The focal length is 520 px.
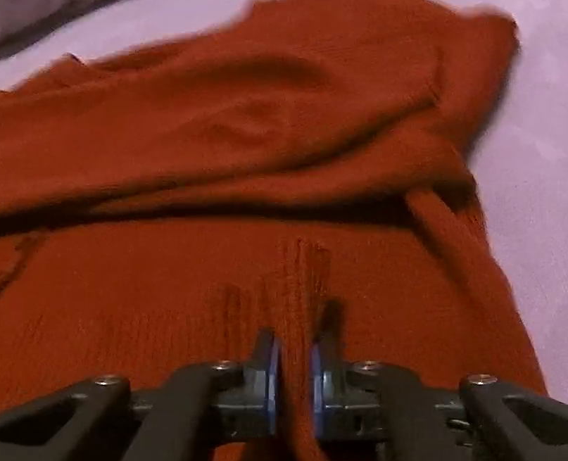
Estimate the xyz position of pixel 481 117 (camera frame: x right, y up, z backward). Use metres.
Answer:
(0.090, 0.051, -0.224)

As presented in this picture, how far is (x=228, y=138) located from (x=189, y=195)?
0.040 meters

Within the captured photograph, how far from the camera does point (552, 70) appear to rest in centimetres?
24.5

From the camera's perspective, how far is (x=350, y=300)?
0.534 feet

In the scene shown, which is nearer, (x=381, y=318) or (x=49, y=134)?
(x=381, y=318)

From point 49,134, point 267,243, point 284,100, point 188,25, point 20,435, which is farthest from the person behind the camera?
point 188,25

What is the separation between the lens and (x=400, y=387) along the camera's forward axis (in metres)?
0.092

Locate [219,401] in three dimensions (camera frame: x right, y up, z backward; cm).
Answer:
(-1.2, -3.2, -9.5)

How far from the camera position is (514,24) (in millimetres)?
258

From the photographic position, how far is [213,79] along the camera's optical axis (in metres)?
0.300

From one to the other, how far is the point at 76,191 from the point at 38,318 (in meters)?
0.077

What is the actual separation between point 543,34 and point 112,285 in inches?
10.79

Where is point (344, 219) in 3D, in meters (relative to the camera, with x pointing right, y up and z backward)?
(0.024, 0.004, -0.206)

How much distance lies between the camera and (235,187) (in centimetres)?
22.8

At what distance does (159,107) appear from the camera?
1.008 ft

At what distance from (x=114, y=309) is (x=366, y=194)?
0.106m

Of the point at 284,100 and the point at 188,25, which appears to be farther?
the point at 188,25

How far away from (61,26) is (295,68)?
449 millimetres

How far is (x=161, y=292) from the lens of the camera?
0.199 metres

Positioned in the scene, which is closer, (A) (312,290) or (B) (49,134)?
(A) (312,290)

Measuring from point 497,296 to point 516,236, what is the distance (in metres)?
0.044

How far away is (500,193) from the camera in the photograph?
0.197m

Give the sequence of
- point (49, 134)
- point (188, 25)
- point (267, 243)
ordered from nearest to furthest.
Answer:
1. point (267, 243)
2. point (49, 134)
3. point (188, 25)
